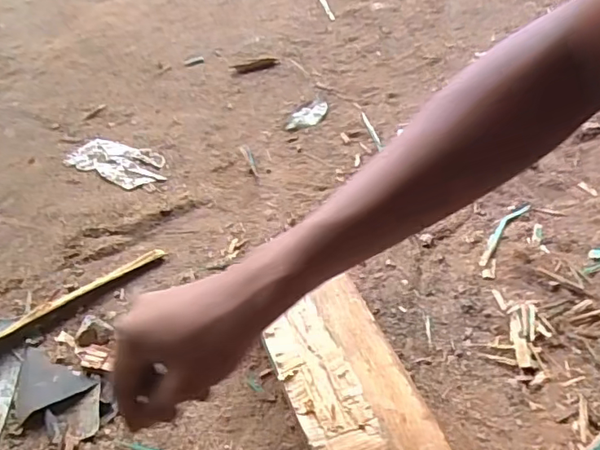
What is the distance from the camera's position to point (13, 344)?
0.48m

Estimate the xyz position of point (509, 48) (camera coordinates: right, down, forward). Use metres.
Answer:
(0.120, -0.101, 0.305)

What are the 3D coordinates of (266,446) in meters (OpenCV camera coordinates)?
(-0.025, 0.168, 0.404)

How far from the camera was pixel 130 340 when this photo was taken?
308mm

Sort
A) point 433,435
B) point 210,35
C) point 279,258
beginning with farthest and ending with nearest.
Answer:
point 210,35 > point 433,435 > point 279,258

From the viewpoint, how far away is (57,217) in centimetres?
58.2

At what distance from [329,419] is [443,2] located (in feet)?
2.40

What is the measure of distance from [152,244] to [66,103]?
29.4 centimetres

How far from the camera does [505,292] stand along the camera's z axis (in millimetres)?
483

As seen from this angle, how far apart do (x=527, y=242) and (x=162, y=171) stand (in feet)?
1.33

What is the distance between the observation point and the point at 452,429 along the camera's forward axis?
1.328 ft

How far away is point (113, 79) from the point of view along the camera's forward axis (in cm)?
74.7

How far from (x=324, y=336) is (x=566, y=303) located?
227 mm

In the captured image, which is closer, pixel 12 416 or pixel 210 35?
pixel 12 416

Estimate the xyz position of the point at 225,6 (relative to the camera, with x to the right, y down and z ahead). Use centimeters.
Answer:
(-12.4, -36.3, 88.5)

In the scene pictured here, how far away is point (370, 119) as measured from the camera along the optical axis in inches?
26.35

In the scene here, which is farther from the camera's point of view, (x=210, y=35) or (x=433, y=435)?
(x=210, y=35)

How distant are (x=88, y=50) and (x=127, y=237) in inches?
15.66

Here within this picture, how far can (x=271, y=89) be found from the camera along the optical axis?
72.9 cm

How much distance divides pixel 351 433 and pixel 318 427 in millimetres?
23

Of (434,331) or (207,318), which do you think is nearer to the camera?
(207,318)

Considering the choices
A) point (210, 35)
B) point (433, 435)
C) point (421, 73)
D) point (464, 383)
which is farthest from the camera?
point (210, 35)

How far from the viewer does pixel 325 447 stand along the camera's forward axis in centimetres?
35.1
